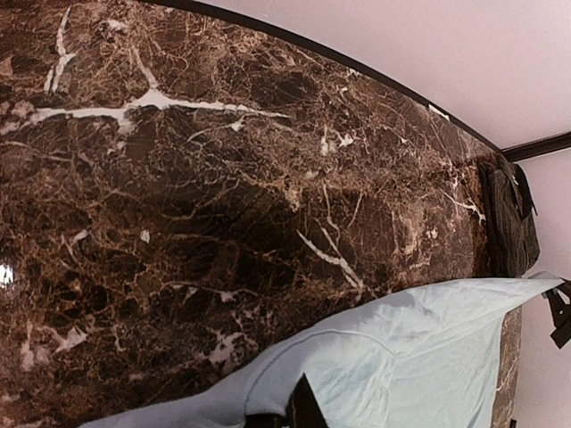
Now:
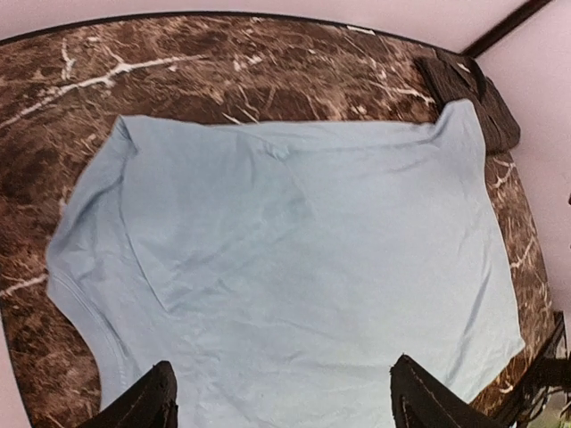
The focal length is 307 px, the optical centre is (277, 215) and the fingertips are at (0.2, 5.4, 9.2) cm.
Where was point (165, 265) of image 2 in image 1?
out of view
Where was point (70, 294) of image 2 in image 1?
out of view
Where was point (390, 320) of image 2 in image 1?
out of view
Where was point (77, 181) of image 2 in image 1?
[49, 316]
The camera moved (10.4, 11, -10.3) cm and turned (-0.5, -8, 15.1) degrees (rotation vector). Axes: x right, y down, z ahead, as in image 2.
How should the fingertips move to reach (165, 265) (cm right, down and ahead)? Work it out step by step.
In image 1: out of view, so can't triangulate
Depth by eye ≈ 25.3 cm
Right of the camera ≈ -9.8 cm
Down from the camera ≈ 4.4 cm
From the fingertips = (right, down, depth) − fingertips = (-9.8, 4.4, 25.3) − (0.2, 5.4, 9.2) = (-10.0, -1.0, 16.1) cm
Would the fingertips close on that exact spot? no
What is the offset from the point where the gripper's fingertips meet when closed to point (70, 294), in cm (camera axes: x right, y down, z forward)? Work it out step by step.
In image 1: out of view, so can't triangulate
Depth by eye ≈ 20.9 cm
Right of the camera ≈ -17.2 cm
Down from the camera ≈ 6.6 cm
From the fingertips = (right, down, depth) − fingertips = (-17.2, 6.6, 20.9) − (0.2, 5.4, 9.2) = (-17.4, 1.2, 11.7) cm
Would the fingertips close on that exact spot? no
